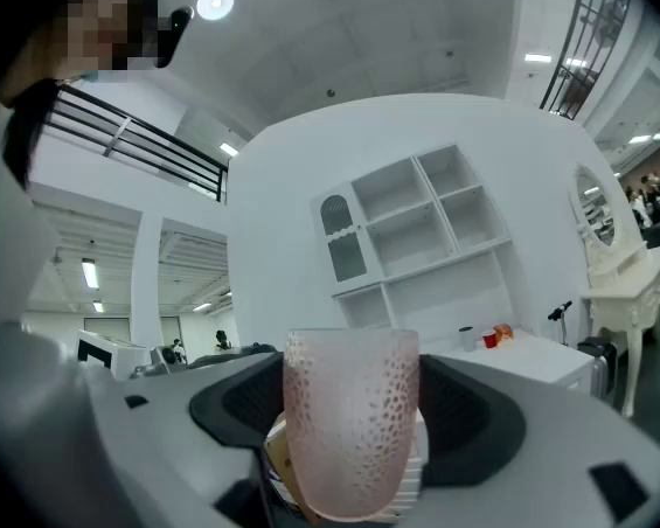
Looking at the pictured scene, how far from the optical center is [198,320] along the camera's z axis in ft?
18.89

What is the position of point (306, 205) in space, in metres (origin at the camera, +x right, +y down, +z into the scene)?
(-0.207, -0.514, 1.507)

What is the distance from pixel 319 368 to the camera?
65 mm

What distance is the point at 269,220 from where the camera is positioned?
1.71 m

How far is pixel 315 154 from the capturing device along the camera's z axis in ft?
5.16

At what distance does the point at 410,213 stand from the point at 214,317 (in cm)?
762.7

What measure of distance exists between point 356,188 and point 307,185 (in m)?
0.62

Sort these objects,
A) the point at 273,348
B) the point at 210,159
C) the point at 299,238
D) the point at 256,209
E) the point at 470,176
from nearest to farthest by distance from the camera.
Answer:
the point at 470,176 < the point at 273,348 < the point at 299,238 < the point at 256,209 < the point at 210,159

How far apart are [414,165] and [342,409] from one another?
113.5 cm

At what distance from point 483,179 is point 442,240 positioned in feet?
1.33

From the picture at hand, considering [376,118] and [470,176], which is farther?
[376,118]

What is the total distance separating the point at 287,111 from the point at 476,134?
3.87m

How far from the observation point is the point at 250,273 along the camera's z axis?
1733 mm

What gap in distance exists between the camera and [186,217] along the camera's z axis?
1641 mm

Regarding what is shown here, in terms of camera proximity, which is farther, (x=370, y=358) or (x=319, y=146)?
(x=319, y=146)

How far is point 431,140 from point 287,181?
133.5 cm

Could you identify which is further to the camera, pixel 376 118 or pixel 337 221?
pixel 376 118

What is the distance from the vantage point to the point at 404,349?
70 mm

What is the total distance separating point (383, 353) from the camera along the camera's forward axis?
0.214 feet

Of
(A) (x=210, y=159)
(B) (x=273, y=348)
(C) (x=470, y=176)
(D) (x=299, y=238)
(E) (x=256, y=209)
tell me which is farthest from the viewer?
(A) (x=210, y=159)

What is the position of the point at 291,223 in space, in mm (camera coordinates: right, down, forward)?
(-345, -360, 1555)

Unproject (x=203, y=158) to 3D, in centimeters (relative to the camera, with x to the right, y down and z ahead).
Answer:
(-191.3, -159.1, 217.2)

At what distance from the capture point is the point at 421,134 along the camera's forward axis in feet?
3.65
